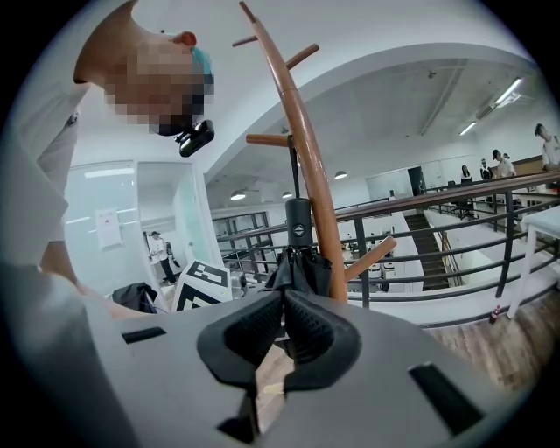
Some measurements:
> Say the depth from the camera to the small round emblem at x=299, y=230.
about 0.15 m
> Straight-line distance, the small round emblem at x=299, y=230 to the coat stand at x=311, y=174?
about 0.08 m
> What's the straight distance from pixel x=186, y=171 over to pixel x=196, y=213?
about 0.92 m
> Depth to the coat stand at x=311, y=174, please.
about 0.17 m
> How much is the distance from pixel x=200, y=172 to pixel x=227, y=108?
about 1.21 m
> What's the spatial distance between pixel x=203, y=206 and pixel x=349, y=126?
about 4.34 m
